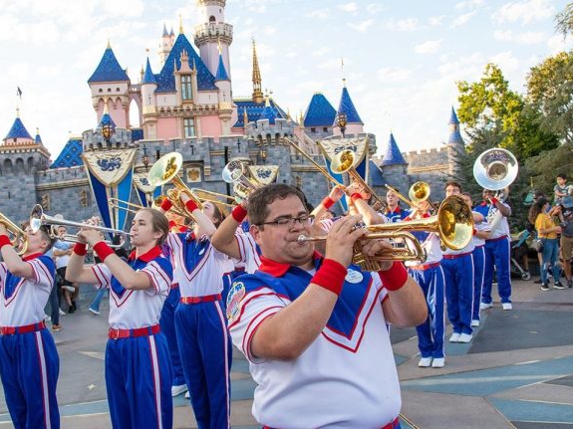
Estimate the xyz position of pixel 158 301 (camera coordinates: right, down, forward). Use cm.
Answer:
(-93, 63, 497)

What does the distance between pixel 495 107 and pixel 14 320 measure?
1753 inches

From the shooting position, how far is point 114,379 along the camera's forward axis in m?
4.70

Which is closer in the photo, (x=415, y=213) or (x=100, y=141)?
(x=415, y=213)

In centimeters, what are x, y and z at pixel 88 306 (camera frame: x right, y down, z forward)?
(-474, 219, 1619)

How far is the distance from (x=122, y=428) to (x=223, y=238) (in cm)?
149

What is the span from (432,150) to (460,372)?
194ft

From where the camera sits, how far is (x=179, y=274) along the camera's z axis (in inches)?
238

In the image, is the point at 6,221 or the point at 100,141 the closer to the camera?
the point at 6,221

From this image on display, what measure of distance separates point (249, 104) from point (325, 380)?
5880cm

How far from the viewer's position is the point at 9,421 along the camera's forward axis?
20.2 feet

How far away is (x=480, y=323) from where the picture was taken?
9.94m

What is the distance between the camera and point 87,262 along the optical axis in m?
30.7

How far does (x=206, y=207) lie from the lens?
6643 mm

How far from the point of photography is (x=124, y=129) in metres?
42.0

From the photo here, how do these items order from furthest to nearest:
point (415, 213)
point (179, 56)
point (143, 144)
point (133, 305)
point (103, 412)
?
point (179, 56) → point (143, 144) → point (415, 213) → point (103, 412) → point (133, 305)

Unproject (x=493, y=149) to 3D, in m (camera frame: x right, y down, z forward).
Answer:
(2.69, -0.84, 8.95)

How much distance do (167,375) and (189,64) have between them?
4711cm

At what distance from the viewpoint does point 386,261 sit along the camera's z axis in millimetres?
2589

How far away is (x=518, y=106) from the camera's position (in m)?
45.4

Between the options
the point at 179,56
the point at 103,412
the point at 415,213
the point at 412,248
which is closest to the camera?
the point at 412,248

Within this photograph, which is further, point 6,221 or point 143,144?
point 143,144

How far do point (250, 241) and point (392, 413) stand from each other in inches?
131
